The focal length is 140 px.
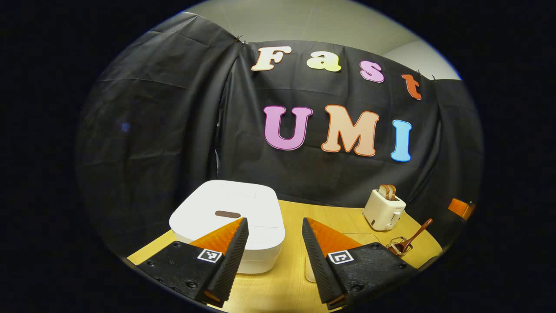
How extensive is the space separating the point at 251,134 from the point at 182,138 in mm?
414

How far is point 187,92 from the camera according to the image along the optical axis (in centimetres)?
53.4

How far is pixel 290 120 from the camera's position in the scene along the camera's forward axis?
80.4 cm

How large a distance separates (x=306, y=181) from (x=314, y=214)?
0.240m

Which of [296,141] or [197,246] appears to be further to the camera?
[296,141]

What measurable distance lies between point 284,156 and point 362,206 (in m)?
0.639

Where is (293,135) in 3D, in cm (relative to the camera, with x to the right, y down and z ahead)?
(9.7, -16.1, 80.7)

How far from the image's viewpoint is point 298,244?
0.400 meters

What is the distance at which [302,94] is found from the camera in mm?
756

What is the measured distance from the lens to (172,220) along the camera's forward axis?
174mm

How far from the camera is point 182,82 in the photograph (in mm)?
477

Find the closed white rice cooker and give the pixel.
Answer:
(230, 217)

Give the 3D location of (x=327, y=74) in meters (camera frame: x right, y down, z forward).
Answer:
(0.328, -0.630, 0.714)

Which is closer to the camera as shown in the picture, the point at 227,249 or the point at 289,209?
the point at 227,249

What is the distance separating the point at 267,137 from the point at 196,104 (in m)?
0.482

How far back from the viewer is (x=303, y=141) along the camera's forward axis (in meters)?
0.796

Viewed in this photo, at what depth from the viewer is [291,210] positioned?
2.141ft

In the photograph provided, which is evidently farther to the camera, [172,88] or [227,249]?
[172,88]
